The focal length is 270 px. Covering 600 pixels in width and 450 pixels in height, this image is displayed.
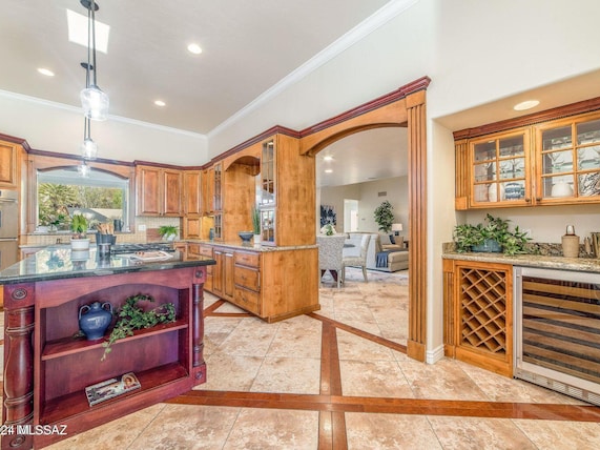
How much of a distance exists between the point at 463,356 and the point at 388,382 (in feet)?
2.73

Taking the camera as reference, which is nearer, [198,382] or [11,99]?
[198,382]

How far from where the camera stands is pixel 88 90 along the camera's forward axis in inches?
92.4

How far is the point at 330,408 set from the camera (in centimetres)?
183

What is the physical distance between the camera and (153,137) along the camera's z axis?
590cm

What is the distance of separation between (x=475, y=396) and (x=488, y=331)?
61 cm

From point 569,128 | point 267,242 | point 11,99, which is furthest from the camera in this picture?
point 11,99

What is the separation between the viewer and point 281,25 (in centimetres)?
290

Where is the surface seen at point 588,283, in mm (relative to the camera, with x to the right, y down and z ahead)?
(1983, 400, 1762)

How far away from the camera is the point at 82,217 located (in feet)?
7.71

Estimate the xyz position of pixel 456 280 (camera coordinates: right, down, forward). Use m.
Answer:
(1.46, 0.51, 2.44)

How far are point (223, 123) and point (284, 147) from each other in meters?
2.78

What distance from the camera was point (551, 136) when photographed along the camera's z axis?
2188 millimetres

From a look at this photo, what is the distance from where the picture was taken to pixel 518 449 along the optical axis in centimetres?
144

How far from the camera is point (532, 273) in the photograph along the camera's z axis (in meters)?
2.01

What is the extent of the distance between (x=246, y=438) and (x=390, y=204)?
10233 millimetres

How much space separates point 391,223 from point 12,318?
10543 millimetres

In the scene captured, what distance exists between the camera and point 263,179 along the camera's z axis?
383cm

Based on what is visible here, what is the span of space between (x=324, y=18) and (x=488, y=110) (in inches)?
74.0

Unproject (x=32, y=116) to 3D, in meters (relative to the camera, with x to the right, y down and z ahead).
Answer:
(-4.53, -1.84, 4.78)

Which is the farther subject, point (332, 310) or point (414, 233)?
point (332, 310)

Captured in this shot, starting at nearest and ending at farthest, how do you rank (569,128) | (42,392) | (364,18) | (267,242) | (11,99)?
(42,392)
(569,128)
(364,18)
(267,242)
(11,99)

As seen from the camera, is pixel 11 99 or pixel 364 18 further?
pixel 11 99
